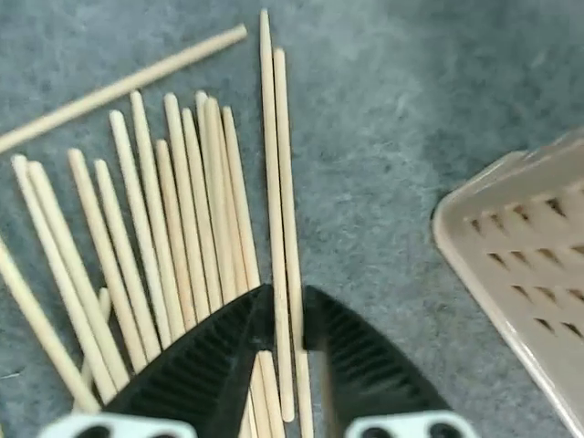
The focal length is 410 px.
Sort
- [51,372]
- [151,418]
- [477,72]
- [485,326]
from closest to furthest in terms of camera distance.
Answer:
[151,418] → [51,372] → [485,326] → [477,72]

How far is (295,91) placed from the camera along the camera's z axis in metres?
0.20

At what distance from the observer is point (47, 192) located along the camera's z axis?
179 millimetres

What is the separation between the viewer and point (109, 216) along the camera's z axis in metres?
0.18

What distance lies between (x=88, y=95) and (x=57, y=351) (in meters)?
0.11

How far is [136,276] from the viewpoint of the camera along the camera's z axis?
0.586ft

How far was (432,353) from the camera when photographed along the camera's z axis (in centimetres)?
18.9

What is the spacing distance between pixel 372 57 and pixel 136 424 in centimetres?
19.4

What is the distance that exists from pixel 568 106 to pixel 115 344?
0.25 m

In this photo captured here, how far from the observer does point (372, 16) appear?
21.5 centimetres

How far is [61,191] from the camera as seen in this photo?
18.3 centimetres

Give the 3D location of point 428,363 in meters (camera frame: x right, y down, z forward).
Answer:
(0.057, 0.066, 0.189)

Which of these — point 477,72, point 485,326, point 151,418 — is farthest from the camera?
point 477,72

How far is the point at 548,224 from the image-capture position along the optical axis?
127 mm

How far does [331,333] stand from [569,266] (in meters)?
0.08

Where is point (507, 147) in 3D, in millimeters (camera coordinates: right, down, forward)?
(105, -37, 211)

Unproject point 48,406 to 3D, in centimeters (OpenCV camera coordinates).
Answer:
(-10.3, 7.6, 16.7)

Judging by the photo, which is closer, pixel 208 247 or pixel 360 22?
pixel 208 247

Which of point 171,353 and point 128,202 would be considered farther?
point 128,202

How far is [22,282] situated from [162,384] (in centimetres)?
12.3

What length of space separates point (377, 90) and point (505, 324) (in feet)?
0.42

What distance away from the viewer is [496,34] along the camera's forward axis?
8.76 inches
